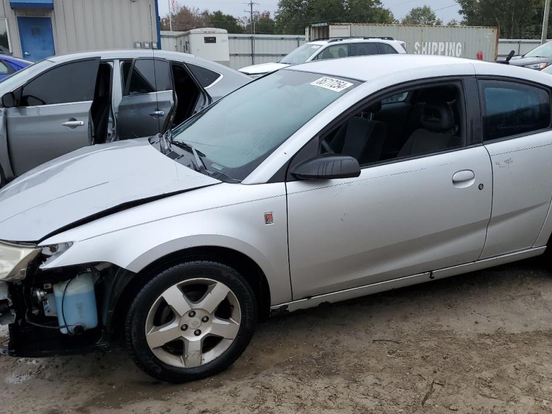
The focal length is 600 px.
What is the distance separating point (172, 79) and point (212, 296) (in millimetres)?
4389

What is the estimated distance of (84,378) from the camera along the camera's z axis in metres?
3.41

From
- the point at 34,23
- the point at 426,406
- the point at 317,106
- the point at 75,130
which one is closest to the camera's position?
the point at 426,406

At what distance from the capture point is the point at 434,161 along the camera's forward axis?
3.65 metres

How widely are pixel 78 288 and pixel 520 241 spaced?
2.89 m

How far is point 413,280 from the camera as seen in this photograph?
12.4 feet

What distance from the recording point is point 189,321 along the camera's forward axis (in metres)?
3.16

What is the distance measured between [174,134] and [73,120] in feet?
9.59

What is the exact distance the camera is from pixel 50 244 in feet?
9.75

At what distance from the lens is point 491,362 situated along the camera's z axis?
3.44 metres

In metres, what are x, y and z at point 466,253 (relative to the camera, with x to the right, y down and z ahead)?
(1.26, 0.31, 3.87)

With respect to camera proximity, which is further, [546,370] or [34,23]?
[34,23]

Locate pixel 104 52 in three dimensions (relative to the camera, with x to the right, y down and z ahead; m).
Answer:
(-1.93, -1.74, 7.00)

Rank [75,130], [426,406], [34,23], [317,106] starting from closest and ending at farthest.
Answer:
[426,406] < [317,106] < [75,130] < [34,23]

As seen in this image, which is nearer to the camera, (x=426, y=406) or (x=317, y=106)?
(x=426, y=406)

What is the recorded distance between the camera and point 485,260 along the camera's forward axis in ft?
13.1

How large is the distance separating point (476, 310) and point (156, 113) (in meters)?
4.26

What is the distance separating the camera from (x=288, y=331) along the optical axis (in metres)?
3.90

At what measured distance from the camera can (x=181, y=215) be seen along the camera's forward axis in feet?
10.1

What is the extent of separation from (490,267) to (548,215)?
2.16ft

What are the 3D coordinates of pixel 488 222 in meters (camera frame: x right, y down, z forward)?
(1.40, 0.10, 3.85)

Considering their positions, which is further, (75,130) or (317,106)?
(75,130)

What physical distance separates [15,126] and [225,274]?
4.52 meters
